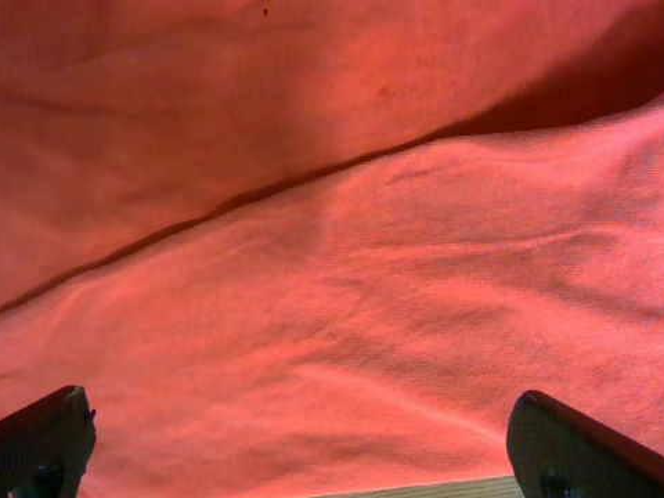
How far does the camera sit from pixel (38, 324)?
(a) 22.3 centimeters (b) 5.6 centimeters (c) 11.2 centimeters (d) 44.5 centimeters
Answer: a
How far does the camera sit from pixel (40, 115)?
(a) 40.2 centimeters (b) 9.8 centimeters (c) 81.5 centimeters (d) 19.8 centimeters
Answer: d
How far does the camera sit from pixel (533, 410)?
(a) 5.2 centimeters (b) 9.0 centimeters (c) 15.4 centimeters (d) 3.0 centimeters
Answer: b
